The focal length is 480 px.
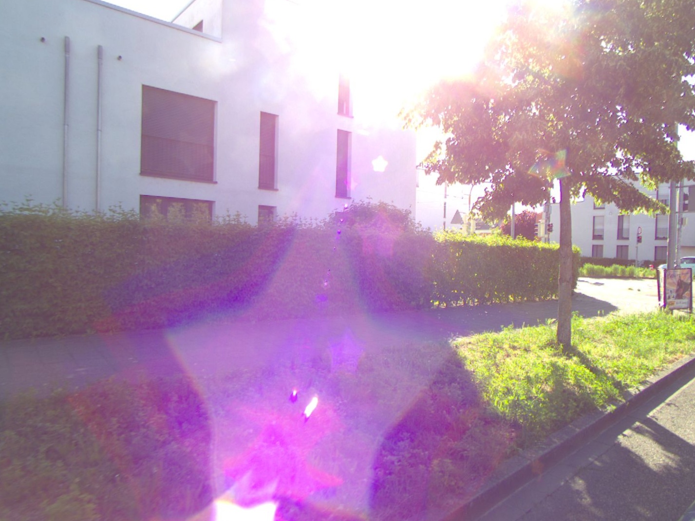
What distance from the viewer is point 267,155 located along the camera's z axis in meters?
15.4

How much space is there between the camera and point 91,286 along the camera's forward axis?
6463mm

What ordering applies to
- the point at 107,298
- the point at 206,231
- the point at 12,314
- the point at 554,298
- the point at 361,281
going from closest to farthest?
the point at 12,314 < the point at 107,298 < the point at 206,231 < the point at 361,281 < the point at 554,298

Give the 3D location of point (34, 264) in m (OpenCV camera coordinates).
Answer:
(-3.99, 0.05, 6.02)

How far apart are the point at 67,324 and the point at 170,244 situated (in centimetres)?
171

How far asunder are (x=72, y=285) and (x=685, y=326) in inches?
385

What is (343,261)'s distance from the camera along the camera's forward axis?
9.17m

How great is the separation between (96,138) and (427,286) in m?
8.89

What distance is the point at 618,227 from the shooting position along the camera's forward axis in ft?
156

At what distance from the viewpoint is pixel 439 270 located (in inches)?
419

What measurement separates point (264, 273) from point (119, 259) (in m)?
2.33

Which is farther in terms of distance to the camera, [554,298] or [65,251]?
[554,298]

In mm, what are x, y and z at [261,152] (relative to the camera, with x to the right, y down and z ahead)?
(-2741, -3329, 15318)

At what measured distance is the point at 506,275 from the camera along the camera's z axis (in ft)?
40.4

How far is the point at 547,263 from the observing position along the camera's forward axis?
1370cm

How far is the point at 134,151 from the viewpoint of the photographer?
1256cm

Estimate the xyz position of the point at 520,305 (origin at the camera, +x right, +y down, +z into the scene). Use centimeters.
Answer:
(410, 102, 1166)

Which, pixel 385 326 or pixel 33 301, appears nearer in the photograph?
pixel 33 301

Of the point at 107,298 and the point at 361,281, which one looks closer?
the point at 107,298

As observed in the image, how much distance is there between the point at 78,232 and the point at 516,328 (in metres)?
6.73

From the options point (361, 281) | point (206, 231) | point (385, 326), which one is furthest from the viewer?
point (361, 281)

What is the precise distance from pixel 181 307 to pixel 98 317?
1.14 metres

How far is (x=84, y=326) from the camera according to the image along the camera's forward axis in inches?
260
